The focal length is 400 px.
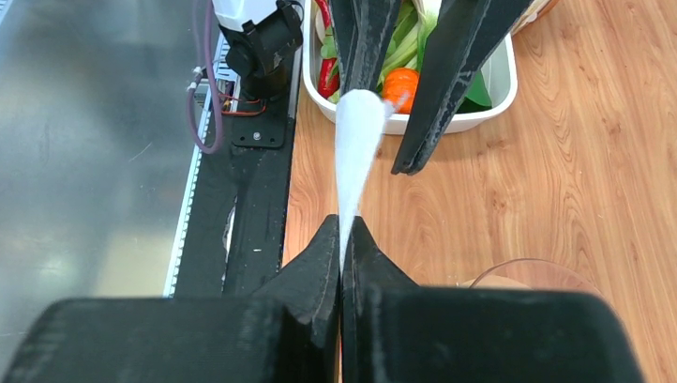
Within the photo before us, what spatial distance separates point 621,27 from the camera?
2.129 feet

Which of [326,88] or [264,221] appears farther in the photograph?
[326,88]

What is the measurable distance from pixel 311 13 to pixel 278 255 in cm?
32.6

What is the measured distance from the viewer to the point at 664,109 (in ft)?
1.930

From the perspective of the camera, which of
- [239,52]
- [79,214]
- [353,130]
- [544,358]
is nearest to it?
[544,358]

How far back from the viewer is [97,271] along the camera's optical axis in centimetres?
47.5

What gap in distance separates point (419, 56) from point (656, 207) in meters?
0.375

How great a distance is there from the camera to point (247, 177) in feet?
1.721

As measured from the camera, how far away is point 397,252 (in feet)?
1.628

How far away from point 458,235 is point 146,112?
0.453 meters

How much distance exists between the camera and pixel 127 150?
0.536 meters

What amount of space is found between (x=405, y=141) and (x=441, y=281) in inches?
15.03

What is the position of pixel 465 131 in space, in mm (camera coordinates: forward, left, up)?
(564, -180, 85)

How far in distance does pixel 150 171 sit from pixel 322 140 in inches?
8.99

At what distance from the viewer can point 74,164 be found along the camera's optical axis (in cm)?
52.7

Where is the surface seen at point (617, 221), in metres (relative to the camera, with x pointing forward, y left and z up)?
(0.518, -0.365, -0.039)

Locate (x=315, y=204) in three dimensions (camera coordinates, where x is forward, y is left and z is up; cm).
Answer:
(51.6, 2.9, -1.6)

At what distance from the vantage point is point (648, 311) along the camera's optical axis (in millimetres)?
475

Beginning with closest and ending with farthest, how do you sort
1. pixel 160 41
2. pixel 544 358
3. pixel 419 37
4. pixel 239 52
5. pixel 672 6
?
pixel 544 358 < pixel 239 52 < pixel 419 37 < pixel 160 41 < pixel 672 6

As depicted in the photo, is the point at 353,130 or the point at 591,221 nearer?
the point at 353,130

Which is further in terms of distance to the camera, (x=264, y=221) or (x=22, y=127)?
(x=22, y=127)

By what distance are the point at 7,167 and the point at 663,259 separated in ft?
2.788

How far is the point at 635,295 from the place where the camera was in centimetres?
48.3
